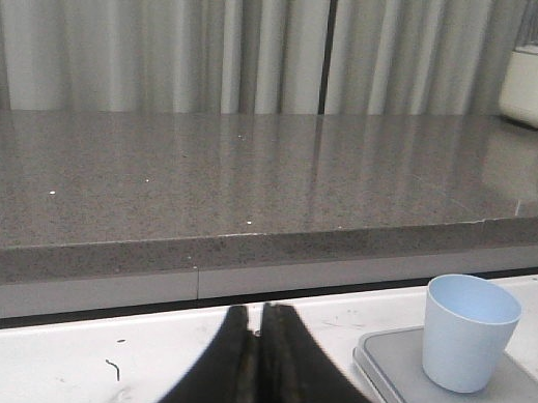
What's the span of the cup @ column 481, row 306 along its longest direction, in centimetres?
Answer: Around 10.1 centimetres, longest side.
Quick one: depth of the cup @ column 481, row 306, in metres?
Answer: The depth is 0.452 metres.
